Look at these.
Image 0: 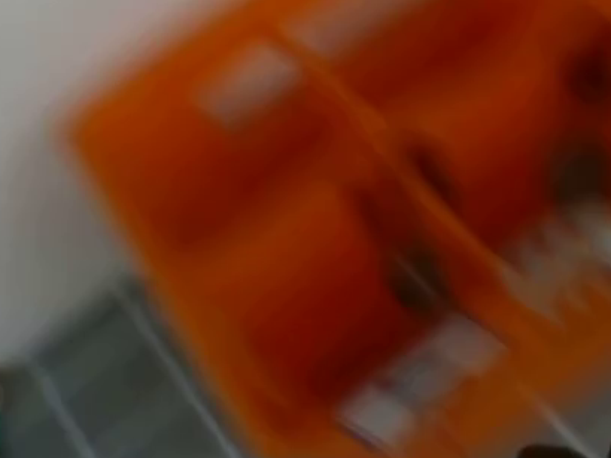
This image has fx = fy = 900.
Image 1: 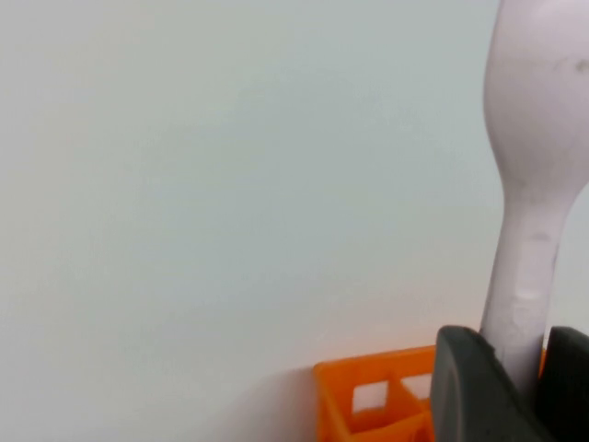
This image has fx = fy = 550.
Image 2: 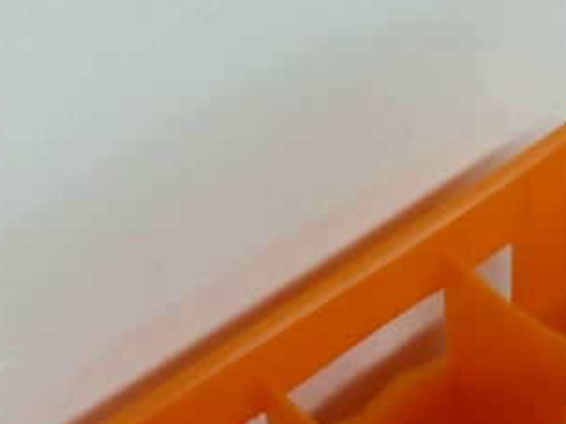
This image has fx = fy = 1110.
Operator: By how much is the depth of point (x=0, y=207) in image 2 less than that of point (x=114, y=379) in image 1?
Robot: 0.182m.
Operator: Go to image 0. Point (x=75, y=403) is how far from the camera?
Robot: About 0.365m.
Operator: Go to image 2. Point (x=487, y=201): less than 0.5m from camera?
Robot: Yep.
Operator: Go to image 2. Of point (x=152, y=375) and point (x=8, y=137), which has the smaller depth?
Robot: Point (x=8, y=137).
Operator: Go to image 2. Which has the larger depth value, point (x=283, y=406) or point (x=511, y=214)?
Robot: Point (x=511, y=214).
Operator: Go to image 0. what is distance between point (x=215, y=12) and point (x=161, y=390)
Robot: About 0.148m.
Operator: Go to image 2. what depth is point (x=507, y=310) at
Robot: About 0.277m.
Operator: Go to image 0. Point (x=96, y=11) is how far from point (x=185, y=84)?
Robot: About 0.043m.
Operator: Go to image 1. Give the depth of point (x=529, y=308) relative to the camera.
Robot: About 0.108m.
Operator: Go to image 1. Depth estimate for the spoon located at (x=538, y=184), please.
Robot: About 0.105m.
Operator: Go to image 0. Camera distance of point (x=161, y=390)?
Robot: About 0.355m.
